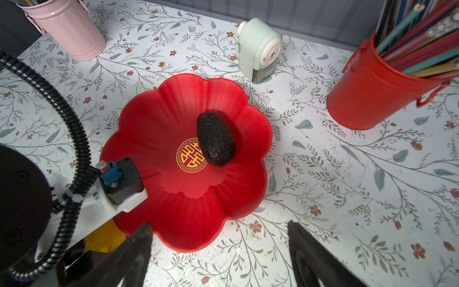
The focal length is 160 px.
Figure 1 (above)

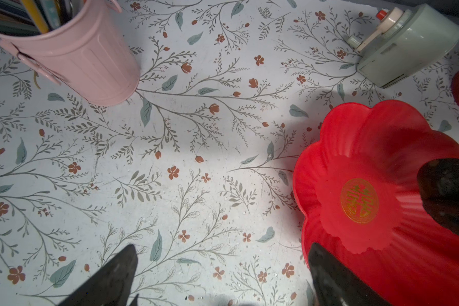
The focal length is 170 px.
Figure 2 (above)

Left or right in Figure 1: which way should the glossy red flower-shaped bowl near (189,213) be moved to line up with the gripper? right
